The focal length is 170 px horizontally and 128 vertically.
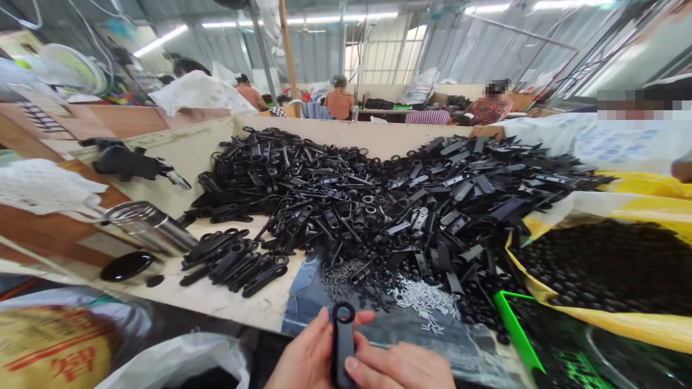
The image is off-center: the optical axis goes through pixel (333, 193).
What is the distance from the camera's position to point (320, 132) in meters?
0.56

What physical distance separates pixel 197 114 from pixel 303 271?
781 millimetres

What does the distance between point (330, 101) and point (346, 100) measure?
20.1cm

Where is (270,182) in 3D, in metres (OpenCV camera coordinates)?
(-0.183, -0.044, 0.499)

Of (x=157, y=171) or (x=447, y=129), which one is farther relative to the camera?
(x=447, y=129)

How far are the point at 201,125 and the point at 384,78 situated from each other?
120.06 inches

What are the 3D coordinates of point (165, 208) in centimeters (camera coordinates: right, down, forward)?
(-42.9, 4.9, 43.5)

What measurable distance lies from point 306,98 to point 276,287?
10.257 feet

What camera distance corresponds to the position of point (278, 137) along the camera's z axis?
513 mm

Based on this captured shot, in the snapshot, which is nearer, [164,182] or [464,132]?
[164,182]

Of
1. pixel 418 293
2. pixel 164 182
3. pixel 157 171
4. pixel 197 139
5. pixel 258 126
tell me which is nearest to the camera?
pixel 418 293

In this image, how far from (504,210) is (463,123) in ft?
6.99

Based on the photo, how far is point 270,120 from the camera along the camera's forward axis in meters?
0.56

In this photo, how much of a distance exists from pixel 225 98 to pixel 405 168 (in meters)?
0.75

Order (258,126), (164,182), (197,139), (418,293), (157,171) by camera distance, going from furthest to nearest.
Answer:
(258,126), (197,139), (164,182), (157,171), (418,293)

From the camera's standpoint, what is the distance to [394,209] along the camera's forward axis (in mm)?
438

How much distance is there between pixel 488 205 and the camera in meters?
0.39

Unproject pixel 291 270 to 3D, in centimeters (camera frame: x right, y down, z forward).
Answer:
(-9.2, 22.6, 37.8)

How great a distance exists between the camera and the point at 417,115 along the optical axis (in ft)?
7.00

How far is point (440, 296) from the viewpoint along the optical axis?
0.32 m

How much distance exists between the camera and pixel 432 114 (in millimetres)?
2036

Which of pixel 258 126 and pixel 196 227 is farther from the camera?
pixel 258 126

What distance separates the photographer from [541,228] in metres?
0.33
